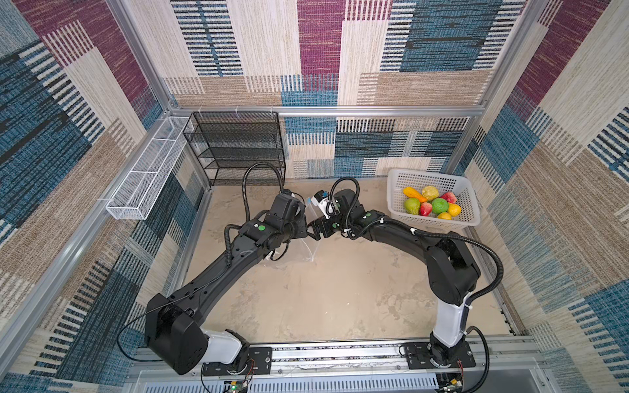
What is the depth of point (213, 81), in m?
0.877
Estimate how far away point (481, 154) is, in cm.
99.7
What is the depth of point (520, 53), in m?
0.801
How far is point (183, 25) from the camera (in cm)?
74.5
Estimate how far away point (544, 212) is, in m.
0.721
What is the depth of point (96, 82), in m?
0.642
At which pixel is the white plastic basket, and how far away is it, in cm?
(445, 198), 107.9 cm
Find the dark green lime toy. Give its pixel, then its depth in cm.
(439, 205), 104.1 cm
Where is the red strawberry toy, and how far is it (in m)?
(426, 208), 1.038 m
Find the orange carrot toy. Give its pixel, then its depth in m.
(409, 192), 1.119 m
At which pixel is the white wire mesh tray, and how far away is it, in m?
(136, 196), 0.716 m
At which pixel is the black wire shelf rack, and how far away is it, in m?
(234, 148), 1.112 m
